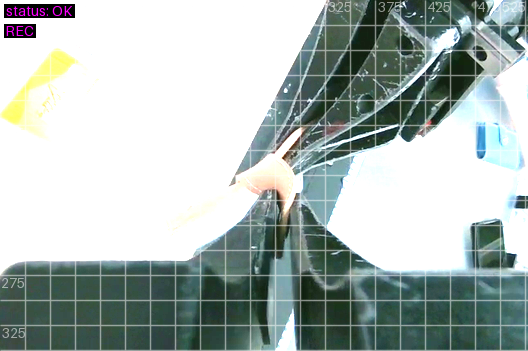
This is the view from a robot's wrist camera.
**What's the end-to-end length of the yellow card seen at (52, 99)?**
roughly 85 millimetres

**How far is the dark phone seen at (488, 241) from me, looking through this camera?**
roughly 636 millimetres

